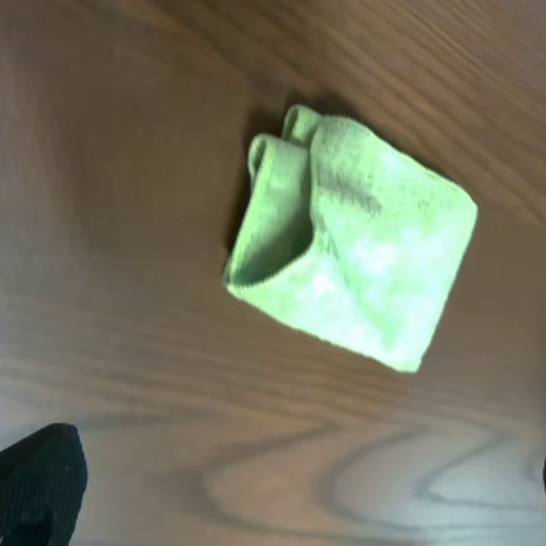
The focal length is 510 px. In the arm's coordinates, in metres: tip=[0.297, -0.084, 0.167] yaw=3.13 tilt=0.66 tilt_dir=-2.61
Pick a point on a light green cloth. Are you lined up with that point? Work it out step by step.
Light green cloth: pixel (358, 221)
Where the gripper would land if lowered straight down: (99, 293)
Error right in the picture ≈ 0.121 m
Error up in the picture ≈ 0.033 m
Picture right, in the arm's axes = (cos(yaw), sin(yaw)) = (cos(3.13), sin(3.13)) = (-1.000, 0.012)
Picture up, in the arm's axes = (-sin(yaw), cos(yaw)) = (-0.012, -1.000)
Move = error right × picture right + error up × picture up = 0.121 × (-1.000, 0.012) + 0.033 × (-0.012, -1.000) = (-0.121, -0.032) m
New position = tip + move = (0.297, -0.084) + (-0.121, -0.032) = (0.176, -0.116) m
Length of the move = √((-0.121)² + (-0.032)²) = 0.125 m
Lined up (within 0.02 m)? 0.125 ≥ 0.02, so no
